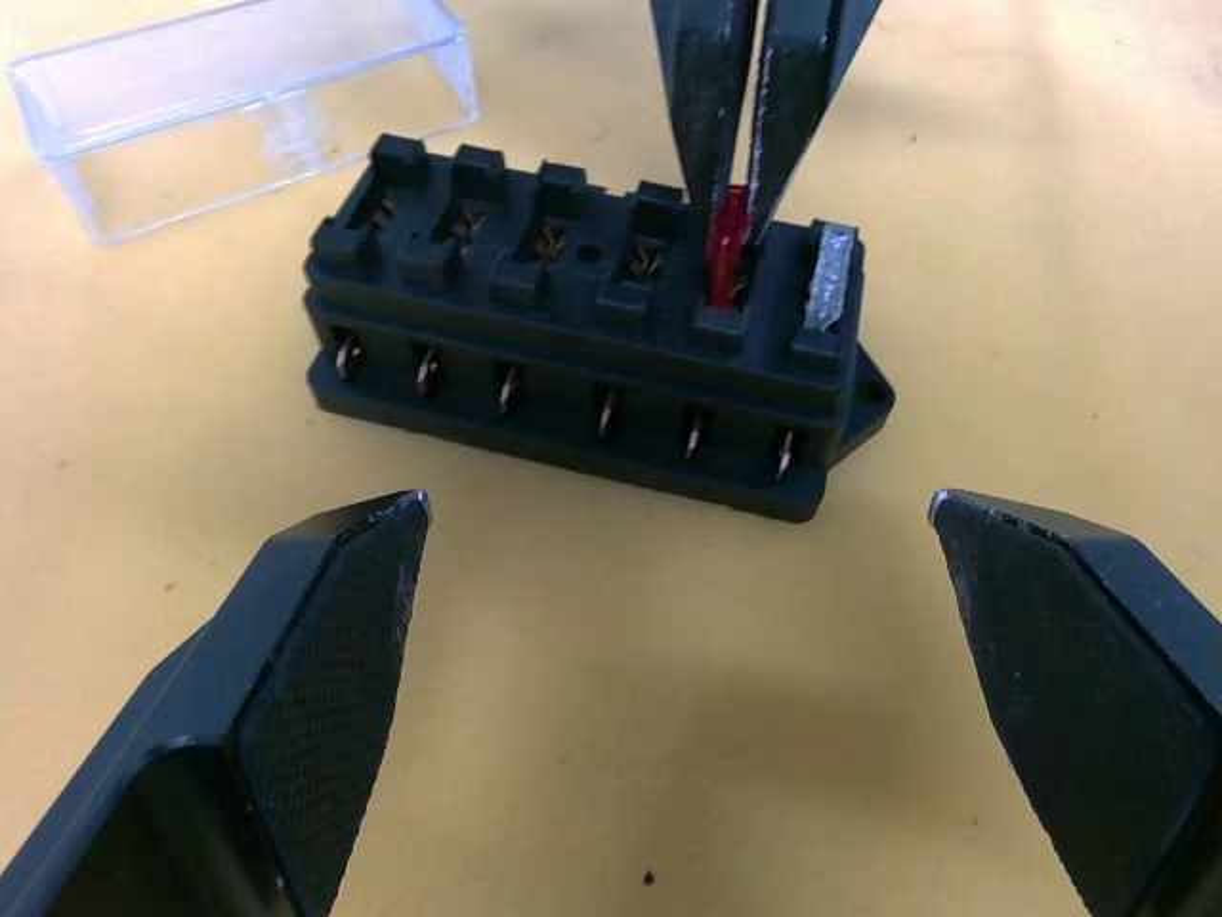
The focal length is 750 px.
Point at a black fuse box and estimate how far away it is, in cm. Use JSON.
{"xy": [571, 325], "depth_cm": 11.7}
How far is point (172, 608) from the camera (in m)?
0.117
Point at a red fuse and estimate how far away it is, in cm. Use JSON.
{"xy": [728, 266], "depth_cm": 11.8}
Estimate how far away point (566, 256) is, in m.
0.124
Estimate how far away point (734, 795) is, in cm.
10.3
